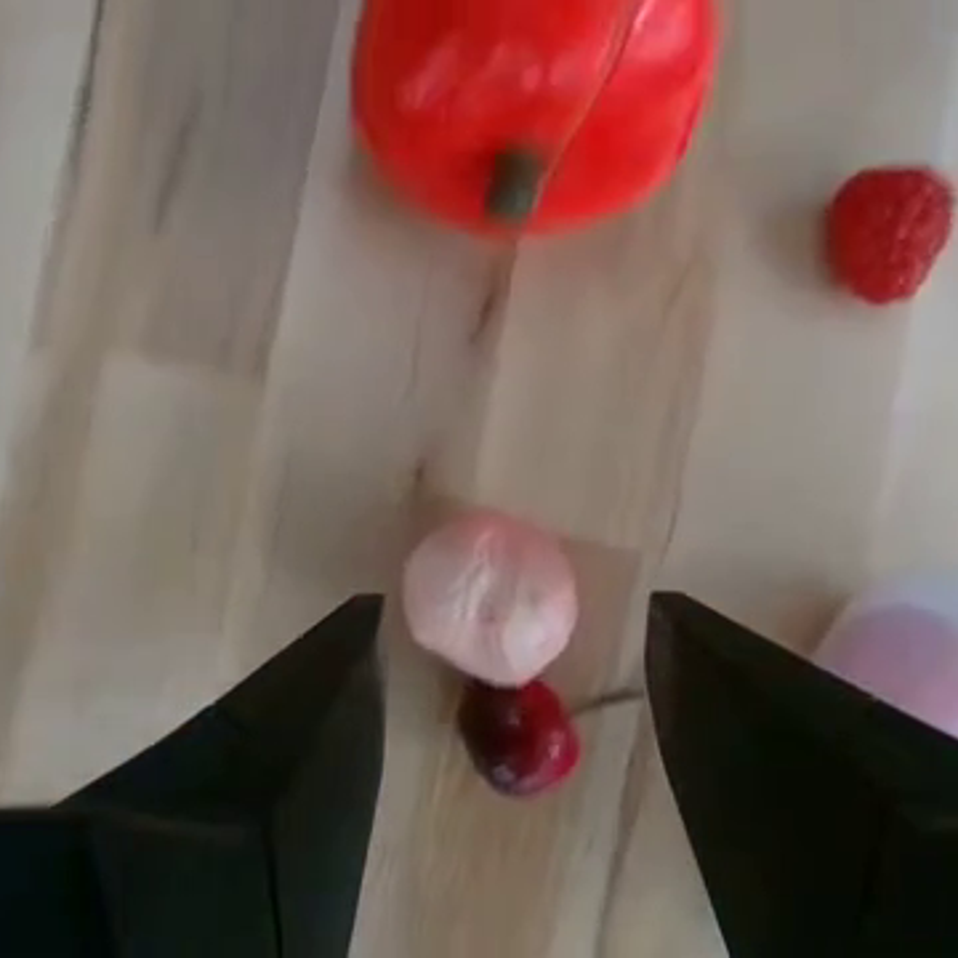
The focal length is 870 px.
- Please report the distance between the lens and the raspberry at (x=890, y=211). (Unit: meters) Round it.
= 0.17
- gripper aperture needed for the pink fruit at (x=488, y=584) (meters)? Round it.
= 0.03
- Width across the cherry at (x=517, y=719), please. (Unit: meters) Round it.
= 0.02
